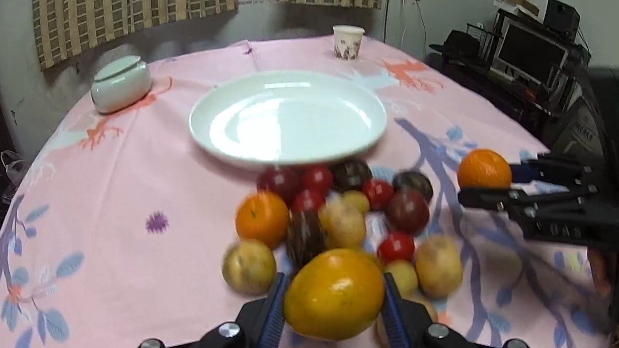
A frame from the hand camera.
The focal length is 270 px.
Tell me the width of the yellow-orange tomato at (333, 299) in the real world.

about 1.5 inches

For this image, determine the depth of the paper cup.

about 20.2 inches

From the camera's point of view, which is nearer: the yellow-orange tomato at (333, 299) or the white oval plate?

the yellow-orange tomato

